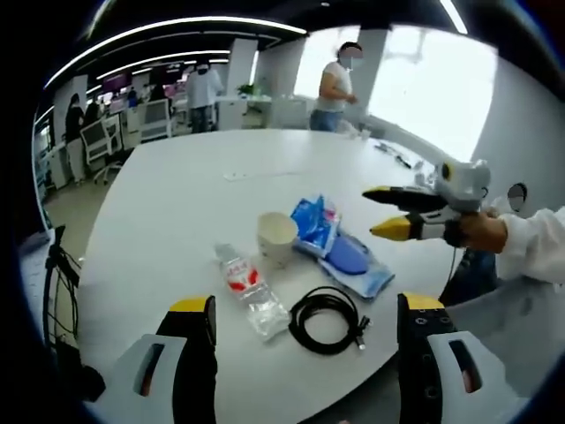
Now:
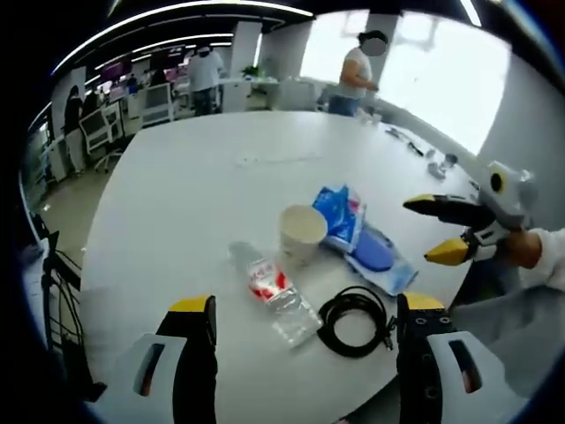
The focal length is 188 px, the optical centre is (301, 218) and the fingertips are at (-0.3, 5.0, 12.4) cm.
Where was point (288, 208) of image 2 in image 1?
[264, 214]
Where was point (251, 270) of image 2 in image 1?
[228, 267]
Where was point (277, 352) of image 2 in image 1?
[251, 345]
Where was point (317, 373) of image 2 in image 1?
[290, 368]
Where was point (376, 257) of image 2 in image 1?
[350, 262]
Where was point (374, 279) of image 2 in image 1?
[348, 282]
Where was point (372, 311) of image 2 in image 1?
[344, 311]
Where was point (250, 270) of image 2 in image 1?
[227, 267]
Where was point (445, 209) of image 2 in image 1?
[402, 199]
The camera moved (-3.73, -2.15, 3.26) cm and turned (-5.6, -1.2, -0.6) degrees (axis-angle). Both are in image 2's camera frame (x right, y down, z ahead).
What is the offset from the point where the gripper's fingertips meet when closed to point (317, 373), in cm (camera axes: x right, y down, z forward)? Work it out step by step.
In image 1: (290, 368)
Lens distortion: too large to triangulate
Depth ≈ 18.8 cm
Right of the camera ≈ 2.2 cm
Down from the camera ≈ 20.8 cm
From the fingertips = (right, down, depth) - fingertips = (2.2, 20.8, 18.8) - (-0.3, 5.0, 12.4) = (2.5, 15.8, 6.4) cm
If I closed now, would that point be between the fingertips? no
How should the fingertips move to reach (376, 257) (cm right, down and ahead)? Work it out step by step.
In image 1: (350, 262)
Lens distortion: too large to triangulate
Depth ≈ 33.3 cm
Right of the camera ≈ 14.4 cm
Down from the camera ≈ 7.5 cm
From the fingertips = (right, down, depth) - fingertips = (14.4, 7.5, 33.3) - (-0.3, 5.0, 12.4) = (14.7, 2.5, 20.9) cm
If I closed now, would that point be between the fingertips? no
